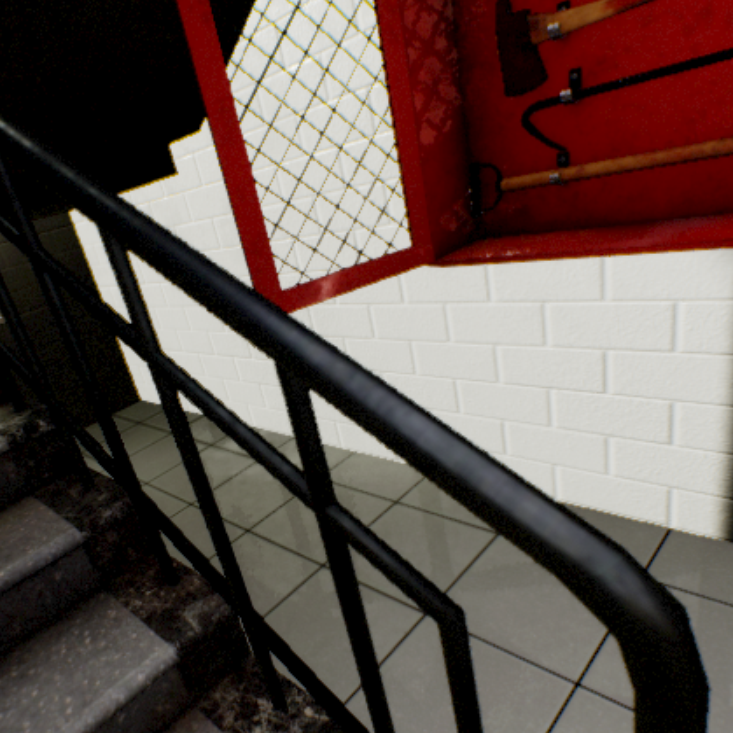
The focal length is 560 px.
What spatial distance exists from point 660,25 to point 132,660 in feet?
6.43

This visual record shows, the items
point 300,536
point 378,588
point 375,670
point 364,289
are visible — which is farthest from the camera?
point 364,289

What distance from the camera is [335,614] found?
195 cm

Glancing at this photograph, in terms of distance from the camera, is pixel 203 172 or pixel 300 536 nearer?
pixel 300 536

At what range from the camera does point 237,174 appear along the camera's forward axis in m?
1.55

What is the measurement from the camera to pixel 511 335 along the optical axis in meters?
2.24

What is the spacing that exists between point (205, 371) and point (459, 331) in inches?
81.4

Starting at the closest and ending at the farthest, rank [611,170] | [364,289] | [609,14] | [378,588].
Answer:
[609,14], [611,170], [378,588], [364,289]

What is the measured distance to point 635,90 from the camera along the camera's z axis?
5.64 feet

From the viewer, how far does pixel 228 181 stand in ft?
5.04

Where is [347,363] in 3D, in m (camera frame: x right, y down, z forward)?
(-0.02, 0.00, 0.54)

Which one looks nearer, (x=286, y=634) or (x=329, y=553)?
(x=329, y=553)

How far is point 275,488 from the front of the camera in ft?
9.38

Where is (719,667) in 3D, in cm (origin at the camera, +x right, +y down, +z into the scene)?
(94, 82, 158)

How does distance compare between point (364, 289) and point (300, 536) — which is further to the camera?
point (364, 289)

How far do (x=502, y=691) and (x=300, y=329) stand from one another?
148 centimetres

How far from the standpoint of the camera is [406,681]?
65.0 inches

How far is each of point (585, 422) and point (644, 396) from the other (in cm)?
23

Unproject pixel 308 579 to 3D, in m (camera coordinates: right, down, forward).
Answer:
(-0.23, 0.86, 2.15)

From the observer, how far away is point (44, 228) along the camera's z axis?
4.03m

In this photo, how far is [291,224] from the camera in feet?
8.98

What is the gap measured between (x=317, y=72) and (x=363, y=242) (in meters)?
0.67

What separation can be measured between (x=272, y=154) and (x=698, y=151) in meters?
1.69
